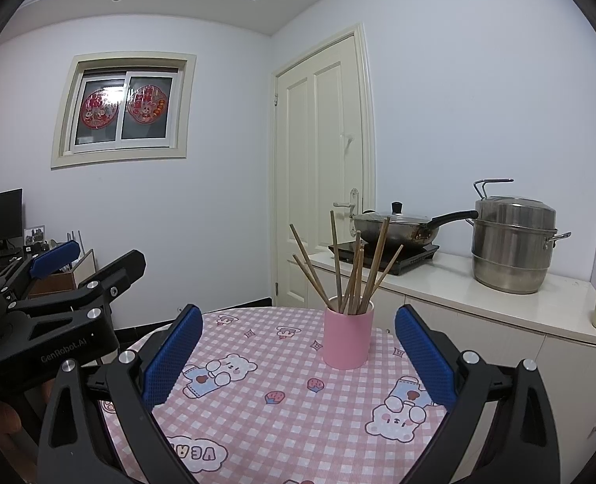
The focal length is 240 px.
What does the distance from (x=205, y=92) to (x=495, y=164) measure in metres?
1.855

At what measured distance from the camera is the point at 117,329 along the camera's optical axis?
1.316 metres

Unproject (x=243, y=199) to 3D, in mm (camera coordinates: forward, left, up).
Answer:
(1804, 413, 319)

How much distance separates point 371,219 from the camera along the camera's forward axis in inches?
29.11

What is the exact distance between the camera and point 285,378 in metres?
0.341

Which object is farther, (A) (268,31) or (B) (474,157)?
(A) (268,31)

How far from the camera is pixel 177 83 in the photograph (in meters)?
1.392

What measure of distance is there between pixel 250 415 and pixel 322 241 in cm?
127.9

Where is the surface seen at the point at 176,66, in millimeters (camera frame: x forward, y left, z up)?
(1340, 946, 1352)

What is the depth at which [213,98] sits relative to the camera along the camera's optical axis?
4.990 feet

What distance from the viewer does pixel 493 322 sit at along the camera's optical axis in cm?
36.6

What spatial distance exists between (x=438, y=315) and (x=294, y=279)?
4.451 ft

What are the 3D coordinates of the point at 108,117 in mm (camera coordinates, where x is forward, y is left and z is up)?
(1159, 1348, 874)

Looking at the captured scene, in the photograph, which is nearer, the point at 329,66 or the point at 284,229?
the point at 329,66

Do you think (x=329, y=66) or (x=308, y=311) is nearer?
(x=308, y=311)

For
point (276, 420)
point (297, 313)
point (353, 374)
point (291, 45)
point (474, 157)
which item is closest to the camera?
point (276, 420)

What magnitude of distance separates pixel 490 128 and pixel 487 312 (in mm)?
727

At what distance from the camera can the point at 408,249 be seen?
0.726 metres

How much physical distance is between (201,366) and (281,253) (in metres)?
1.533

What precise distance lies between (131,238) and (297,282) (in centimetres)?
122.4

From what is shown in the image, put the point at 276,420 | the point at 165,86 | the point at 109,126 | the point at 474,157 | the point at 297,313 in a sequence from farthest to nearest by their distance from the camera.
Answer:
1. the point at 165,86
2. the point at 109,126
3. the point at 474,157
4. the point at 297,313
5. the point at 276,420

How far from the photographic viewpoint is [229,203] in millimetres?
1743

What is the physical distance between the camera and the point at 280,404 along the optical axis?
0.930 feet
